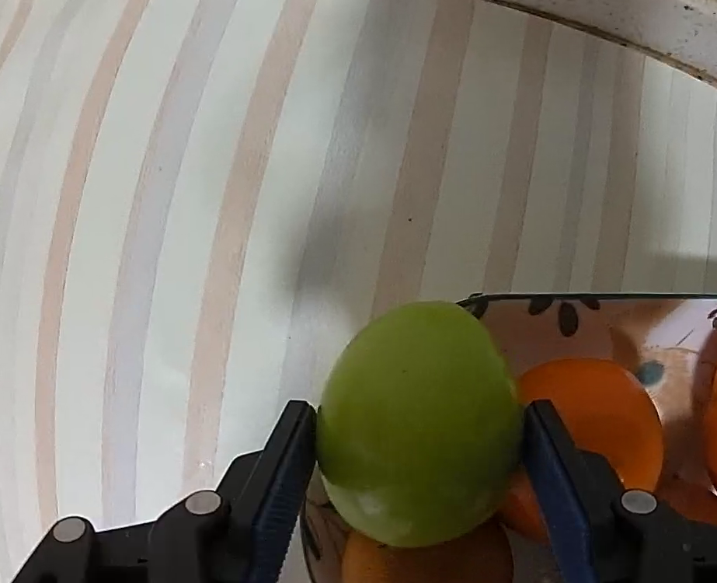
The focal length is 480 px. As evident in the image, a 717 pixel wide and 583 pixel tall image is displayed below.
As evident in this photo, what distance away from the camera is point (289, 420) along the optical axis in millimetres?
109

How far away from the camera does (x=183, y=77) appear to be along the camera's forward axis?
0.564 ft

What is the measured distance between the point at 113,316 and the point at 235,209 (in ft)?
0.217

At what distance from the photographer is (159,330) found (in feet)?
0.567

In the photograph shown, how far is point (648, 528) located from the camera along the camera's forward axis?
62 mm

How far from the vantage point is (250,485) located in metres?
0.087

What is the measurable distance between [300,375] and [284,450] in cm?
7.5

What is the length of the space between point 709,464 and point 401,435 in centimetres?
12.9

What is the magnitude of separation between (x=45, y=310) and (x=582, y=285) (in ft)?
0.730

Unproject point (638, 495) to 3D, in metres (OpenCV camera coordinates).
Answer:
(0.050, 0.038, 0.071)

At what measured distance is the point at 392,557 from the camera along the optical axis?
117mm

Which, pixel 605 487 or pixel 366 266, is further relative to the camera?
pixel 366 266

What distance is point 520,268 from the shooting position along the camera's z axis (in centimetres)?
17.0

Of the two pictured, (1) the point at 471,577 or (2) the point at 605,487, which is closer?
(2) the point at 605,487

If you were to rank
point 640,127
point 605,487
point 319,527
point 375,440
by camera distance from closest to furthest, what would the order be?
1. point 605,487
2. point 375,440
3. point 319,527
4. point 640,127

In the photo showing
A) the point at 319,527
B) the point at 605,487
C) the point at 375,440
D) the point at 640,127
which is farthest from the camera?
the point at 640,127

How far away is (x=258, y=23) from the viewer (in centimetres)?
17.1

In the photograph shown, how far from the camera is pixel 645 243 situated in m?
0.169

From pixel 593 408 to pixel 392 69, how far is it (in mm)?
140

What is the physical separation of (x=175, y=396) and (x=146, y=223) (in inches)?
2.65

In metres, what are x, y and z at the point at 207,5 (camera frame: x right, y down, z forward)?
(-0.069, -0.121, 0.171)

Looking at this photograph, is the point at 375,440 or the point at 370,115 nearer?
the point at 375,440

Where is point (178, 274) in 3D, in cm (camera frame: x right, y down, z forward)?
(-6.9, -0.6, 17.3)
